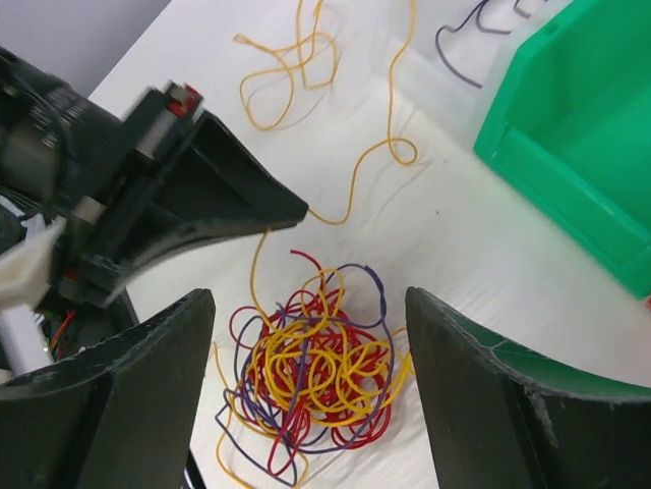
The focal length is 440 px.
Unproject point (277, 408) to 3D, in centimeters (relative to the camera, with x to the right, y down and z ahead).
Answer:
(-2.9, 9.9, 26.4)

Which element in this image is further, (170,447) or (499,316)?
(499,316)

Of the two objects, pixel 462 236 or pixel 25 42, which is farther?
pixel 25 42

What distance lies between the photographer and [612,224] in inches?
8.26

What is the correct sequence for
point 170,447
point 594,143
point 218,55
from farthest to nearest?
point 218,55 → point 594,143 → point 170,447

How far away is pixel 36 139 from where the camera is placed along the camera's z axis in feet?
0.555

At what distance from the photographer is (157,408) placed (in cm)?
9.4

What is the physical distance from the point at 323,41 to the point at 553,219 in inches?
10.92

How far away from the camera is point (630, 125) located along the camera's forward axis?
26.0cm

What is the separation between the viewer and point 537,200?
0.789ft

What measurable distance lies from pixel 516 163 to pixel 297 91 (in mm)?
228

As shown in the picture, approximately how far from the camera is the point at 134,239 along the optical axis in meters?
0.183

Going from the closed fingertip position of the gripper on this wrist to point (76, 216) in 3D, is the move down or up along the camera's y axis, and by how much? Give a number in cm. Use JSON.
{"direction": "up", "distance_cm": 2.8}

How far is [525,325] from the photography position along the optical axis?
251 mm

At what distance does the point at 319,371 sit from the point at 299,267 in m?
0.100

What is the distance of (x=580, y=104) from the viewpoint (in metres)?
0.272

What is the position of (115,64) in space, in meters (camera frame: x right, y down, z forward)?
(-0.307, -0.262, 0.630)

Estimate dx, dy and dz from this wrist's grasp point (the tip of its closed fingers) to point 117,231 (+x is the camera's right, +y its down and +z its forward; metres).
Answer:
(-0.076, -0.022, 0.023)

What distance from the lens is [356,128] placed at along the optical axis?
35.7cm

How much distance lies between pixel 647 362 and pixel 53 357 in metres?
0.475

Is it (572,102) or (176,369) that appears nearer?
(176,369)

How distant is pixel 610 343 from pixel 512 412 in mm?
199

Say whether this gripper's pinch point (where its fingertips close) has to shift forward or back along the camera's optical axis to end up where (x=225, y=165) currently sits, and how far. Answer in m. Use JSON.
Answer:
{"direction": "forward", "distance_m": 0.079}

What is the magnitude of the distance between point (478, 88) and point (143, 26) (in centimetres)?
54.0

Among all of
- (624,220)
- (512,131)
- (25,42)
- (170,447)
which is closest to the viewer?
(170,447)

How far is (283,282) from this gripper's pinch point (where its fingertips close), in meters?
0.192

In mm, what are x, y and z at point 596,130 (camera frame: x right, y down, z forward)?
(163, -68, 268)
